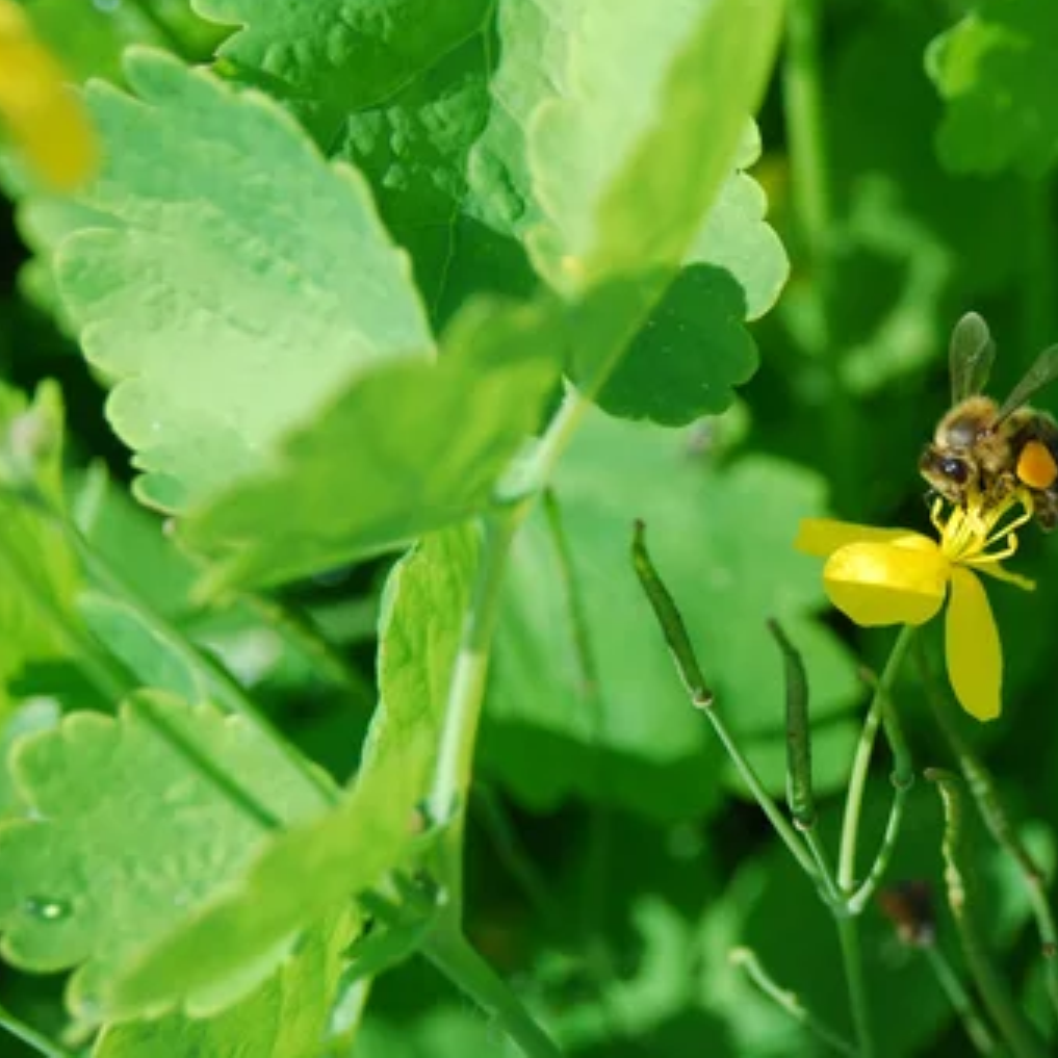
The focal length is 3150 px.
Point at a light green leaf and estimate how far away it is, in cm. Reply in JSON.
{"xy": [223, 279], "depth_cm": 22.0}
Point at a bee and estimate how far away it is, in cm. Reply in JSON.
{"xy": [1000, 432], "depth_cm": 26.3}
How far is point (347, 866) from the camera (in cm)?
19.9
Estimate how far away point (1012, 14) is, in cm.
28.6
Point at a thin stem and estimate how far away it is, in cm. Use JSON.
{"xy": [866, 763], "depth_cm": 23.4}
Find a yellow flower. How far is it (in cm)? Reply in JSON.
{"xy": [928, 582], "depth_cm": 23.4}
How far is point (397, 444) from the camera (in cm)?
18.8
